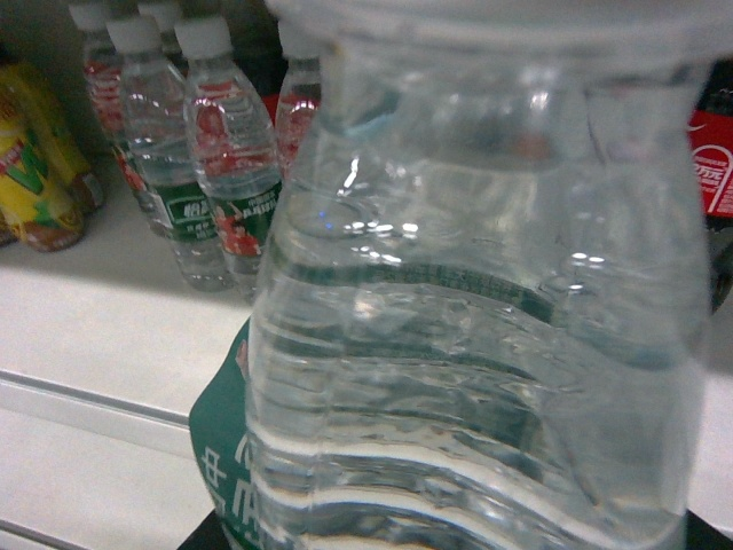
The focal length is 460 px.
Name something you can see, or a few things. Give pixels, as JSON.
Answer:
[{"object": "clear ribbed water bottle", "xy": [481, 321]}]

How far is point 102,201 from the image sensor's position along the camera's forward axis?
55.4 cm

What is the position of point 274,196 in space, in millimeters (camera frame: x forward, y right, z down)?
(339, -75, -65)

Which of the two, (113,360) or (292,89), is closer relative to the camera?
(292,89)

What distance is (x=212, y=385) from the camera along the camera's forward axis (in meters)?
0.097

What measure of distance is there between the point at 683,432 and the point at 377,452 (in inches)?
10.51

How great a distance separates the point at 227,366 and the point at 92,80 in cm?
42.5

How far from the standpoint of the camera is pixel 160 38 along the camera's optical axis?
0.319 metres

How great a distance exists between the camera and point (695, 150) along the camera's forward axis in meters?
0.263

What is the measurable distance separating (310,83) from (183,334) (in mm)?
239

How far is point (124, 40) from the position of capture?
1.005 feet

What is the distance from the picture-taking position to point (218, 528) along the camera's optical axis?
0.083 m

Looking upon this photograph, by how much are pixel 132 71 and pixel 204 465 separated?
1.081 ft

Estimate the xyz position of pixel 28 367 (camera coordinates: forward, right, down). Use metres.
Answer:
(0.373, -0.286, 0.068)

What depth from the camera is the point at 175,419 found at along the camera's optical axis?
33.3cm

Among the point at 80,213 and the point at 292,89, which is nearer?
the point at 292,89

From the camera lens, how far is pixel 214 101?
0.298 m
